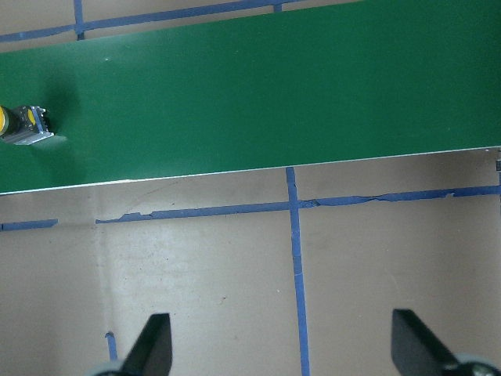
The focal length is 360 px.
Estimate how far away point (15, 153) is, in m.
0.390
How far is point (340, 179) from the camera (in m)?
0.428
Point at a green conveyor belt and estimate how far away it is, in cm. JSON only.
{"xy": [369, 78], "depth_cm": 35.0}
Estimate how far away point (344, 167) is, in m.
0.426
